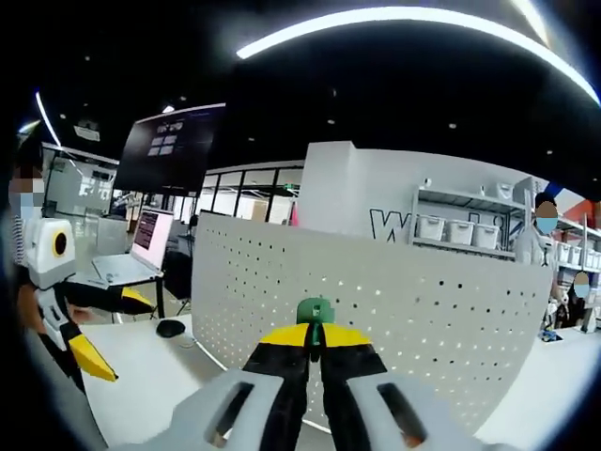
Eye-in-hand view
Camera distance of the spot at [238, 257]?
35.8 centimeters

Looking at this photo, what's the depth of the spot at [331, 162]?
286.2 centimeters

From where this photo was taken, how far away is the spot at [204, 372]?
32.6 centimeters

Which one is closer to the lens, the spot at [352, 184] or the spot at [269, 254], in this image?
The spot at [269, 254]

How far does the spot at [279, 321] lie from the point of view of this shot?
29.9 centimeters

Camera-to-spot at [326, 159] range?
290.8 centimeters

